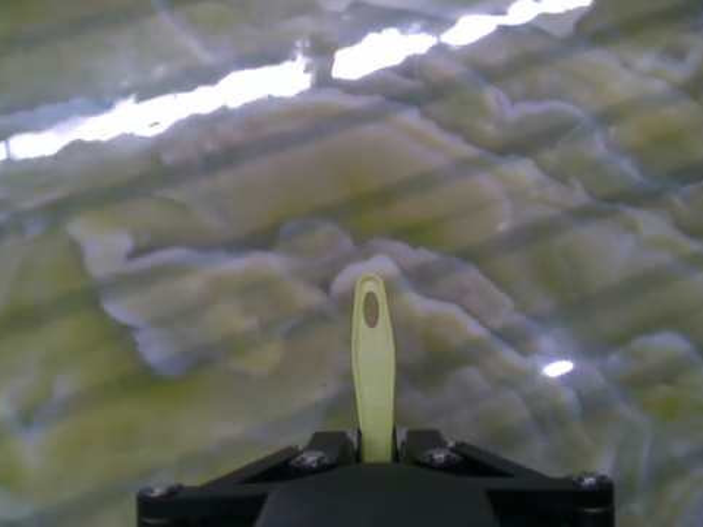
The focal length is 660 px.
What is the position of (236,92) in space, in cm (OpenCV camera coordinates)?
(-5.2, -7.8, 30.4)

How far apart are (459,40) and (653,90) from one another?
10.0 cm

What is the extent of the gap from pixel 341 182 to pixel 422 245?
4.6 centimetres

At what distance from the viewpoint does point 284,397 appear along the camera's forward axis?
28.1 cm

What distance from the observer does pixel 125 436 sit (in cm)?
27.4

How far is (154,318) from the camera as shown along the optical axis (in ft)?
0.930

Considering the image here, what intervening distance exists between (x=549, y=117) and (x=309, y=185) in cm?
12.0

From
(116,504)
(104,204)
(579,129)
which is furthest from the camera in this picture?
(579,129)

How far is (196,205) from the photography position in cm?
29.4

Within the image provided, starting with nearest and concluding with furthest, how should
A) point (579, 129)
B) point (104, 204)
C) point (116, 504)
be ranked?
point (116, 504)
point (104, 204)
point (579, 129)

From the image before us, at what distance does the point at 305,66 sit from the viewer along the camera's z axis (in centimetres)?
30.9

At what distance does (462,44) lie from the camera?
31.7cm

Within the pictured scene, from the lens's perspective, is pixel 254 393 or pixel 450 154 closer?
pixel 254 393

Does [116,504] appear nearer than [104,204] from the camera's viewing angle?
Yes

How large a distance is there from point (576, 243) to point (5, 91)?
0.263m

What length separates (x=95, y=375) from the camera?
0.912 feet

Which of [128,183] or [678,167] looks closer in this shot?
[128,183]

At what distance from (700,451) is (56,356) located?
28.0 centimetres

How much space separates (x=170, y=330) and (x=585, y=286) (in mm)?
185

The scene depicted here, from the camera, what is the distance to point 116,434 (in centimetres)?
27.4

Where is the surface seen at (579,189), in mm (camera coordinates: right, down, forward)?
(108, -35, 308)

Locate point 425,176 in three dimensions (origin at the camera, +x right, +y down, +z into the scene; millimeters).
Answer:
(34, -40, 304)

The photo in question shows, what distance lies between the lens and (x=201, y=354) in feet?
0.926
